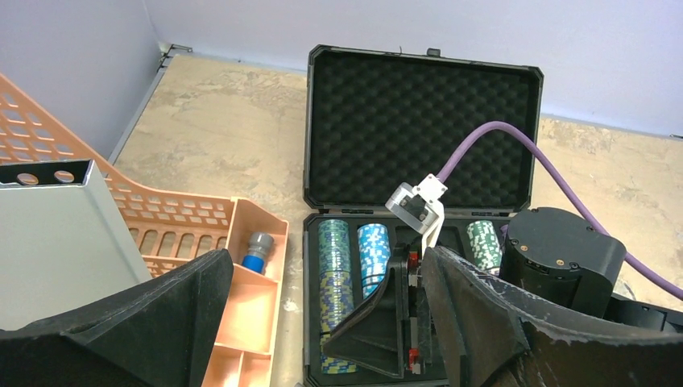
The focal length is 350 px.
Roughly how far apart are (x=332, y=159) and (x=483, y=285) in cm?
38.4

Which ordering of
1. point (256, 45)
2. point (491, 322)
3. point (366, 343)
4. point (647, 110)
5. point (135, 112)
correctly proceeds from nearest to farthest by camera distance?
point (491, 322), point (366, 343), point (135, 112), point (256, 45), point (647, 110)

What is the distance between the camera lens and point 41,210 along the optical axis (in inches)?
6.37

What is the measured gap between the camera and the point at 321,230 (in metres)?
0.435

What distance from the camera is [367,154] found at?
1.571 feet

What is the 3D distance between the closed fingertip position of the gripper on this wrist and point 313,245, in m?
0.289

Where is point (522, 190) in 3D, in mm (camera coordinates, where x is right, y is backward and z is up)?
(261, -512, 9)

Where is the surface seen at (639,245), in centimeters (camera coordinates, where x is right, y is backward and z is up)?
(49.6, -57.8, -8.2)

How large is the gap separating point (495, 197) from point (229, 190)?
0.398 metres

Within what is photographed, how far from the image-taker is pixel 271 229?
462mm

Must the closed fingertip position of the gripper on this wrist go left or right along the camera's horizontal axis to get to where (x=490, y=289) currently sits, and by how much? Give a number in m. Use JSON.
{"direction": "right", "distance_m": 0.048}

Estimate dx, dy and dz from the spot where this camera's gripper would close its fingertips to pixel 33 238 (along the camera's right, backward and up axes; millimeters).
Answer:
(-150, -24, 4)

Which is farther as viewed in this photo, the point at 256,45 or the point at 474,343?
the point at 256,45

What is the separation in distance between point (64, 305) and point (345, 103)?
1.182 feet

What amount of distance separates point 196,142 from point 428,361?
465 mm

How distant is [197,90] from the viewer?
2.012 ft

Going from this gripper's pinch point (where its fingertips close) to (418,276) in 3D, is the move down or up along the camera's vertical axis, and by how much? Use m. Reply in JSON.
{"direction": "down", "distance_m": 0.036}

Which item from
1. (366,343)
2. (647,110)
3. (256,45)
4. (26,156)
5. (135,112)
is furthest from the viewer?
(647,110)

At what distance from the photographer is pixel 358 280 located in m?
0.414

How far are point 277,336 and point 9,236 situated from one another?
0.299 metres

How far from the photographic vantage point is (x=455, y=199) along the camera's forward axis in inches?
19.90

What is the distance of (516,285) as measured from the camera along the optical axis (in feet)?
0.769

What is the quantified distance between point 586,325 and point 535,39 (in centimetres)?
69.6

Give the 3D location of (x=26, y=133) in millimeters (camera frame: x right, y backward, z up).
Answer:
(-297, -317, 59)

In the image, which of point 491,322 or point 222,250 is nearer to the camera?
point 491,322

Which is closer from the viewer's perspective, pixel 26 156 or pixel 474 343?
pixel 474 343

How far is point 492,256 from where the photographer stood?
44.4cm
